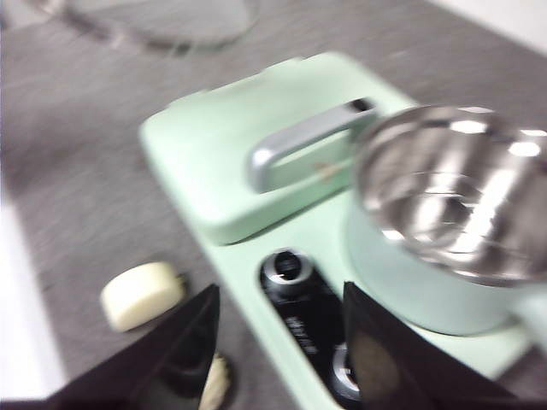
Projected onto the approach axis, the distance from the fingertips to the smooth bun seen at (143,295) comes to 16.7 cm.
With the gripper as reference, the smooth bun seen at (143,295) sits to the left.
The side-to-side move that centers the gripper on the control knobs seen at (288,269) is 0.5 cm to the right.
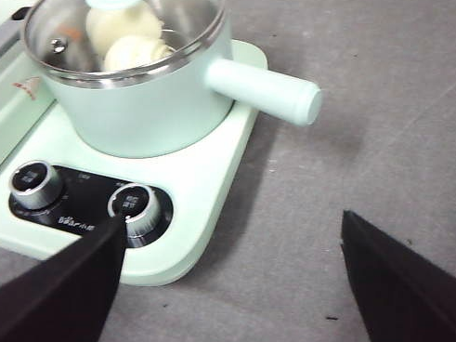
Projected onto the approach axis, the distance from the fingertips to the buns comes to 24.4 cm.
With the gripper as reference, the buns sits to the left.
